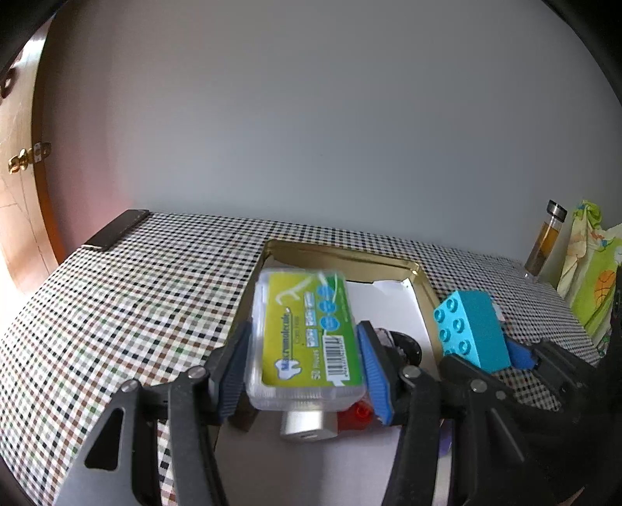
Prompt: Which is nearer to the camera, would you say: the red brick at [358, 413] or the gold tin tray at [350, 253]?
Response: The red brick.

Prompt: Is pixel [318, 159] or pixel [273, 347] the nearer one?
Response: Pixel [273, 347].

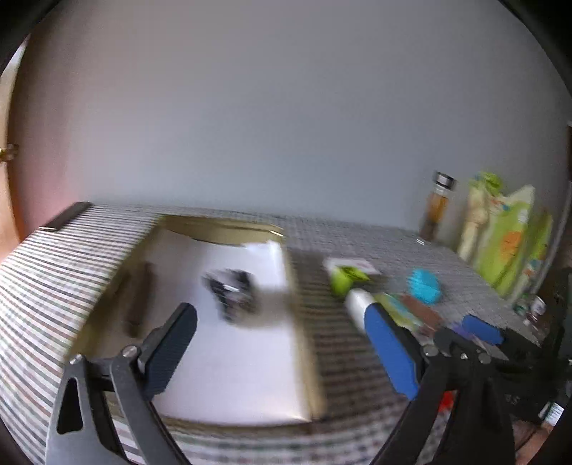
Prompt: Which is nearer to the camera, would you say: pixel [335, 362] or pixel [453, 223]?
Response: Pixel [335, 362].

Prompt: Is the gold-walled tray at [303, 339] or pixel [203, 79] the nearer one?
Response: The gold-walled tray at [303, 339].

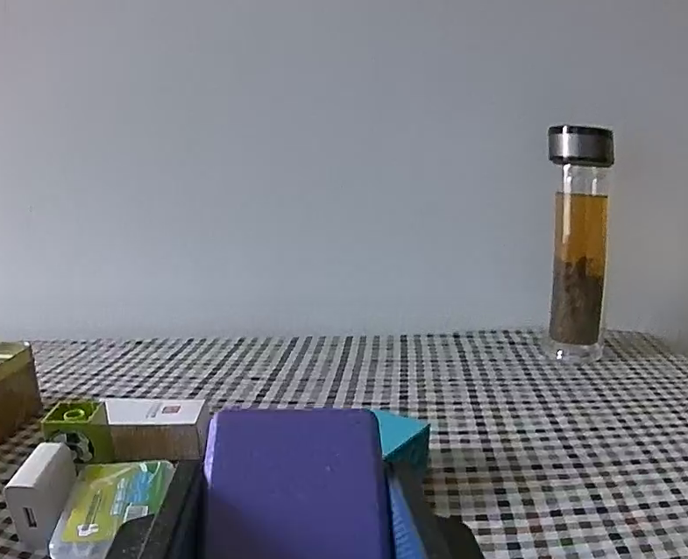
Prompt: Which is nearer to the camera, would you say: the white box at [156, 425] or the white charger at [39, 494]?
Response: The white charger.

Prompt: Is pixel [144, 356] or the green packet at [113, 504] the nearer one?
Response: The green packet at [113, 504].

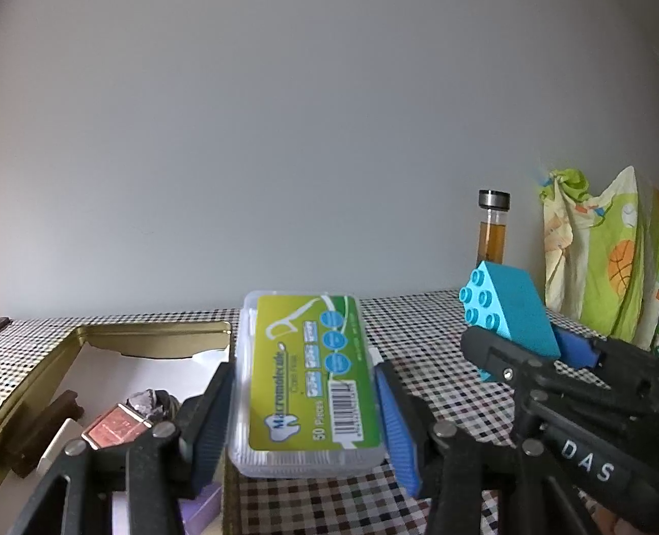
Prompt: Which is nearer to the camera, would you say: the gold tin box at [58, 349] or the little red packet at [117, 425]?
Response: The little red packet.

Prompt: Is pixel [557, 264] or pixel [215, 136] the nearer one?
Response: Pixel [215, 136].

